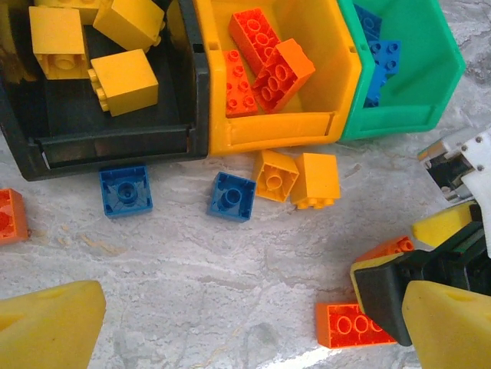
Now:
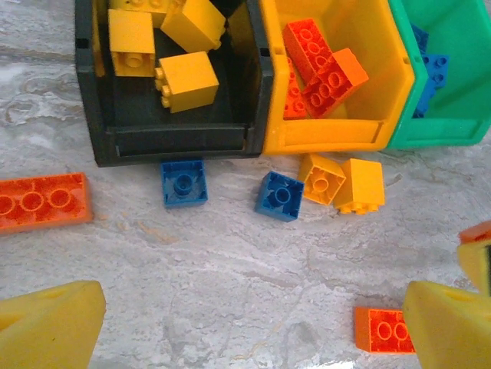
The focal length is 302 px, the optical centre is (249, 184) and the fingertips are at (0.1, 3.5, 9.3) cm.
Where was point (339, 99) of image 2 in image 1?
[288, 92]
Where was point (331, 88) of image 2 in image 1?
[278, 81]
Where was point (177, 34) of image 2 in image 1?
[111, 32]
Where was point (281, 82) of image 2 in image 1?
[218, 79]
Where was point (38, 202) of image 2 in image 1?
out of view
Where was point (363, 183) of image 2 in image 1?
[317, 177]
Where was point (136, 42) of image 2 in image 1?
[64, 42]
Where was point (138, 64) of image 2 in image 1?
[71, 66]
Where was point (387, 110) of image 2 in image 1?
[336, 101]
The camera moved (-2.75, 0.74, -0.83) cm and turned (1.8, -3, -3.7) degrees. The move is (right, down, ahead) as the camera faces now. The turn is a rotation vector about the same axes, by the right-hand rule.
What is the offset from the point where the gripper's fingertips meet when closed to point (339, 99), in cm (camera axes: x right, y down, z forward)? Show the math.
Match in image 1: (288, 92)
Lens distortion: small
Without the rotation = (288, 92) rotated by (-1.8, 3, 3.7) degrees = (309, 105)
Parallax in x = 309 − 339 = -30 px
Pixels from centre = 309 − 249 = 60 px
Depth = (focal length × move right − pixels from centre × move ahead) / parallax = (302 × (-2.75) − 60 × (-0.83)) / (-30) = (-830.5 − (-49.8)) / (-30) = -780.7 / (-30) = 26.0 cm
Right of the camera = (x − centre x) × depth / focal length = (339 − 249) × 26.0 / 302 = 7.7 cm
Down from the camera = (y − centre y) × depth / focal length = (99 − 184) × 26.0 / 302 = -7.3 cm
Offset = (right, down, depth) − fingertips = (7.7, -7.3, 26.0) − (0.1, 3.5, 9.3) = (7.6, -10.8, 16.7) cm
Would the fingertips close on that exact spot? no
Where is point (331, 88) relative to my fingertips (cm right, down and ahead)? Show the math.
Match in image 1: (278, 81)
Lens distortion: small
Without the rotation = (278, 81) rotated by (-1.8, 3, 3.7) degrees = (300, 93)
Parallax in x = 300 − 331 = -31 px
Pixels from centre = 300 − 249 = 51 px
Depth = (focal length × move right − pixels from centre × move ahead) / parallax = (302 × (-2.75) − 51 × (-0.83)) / (-31) = (-830.5 − (-42.33)) / (-31) = -788.17 / (-31) = 25.4 cm
Right of the camera = (x − centre x) × depth / focal length = (331 − 249) × 25.4 / 302 = 6.9 cm
Down from the camera = (y − centre y) × depth / focal length = (88 − 184) × 25.4 / 302 = -8.1 cm
Offset = (right, down, depth) − fingertips = (6.9, -8.1, 25.4) − (0.1, 3.5, 9.3) = (6.8, -11.6, 16.1) cm
Would the fingertips close on that exact spot? no
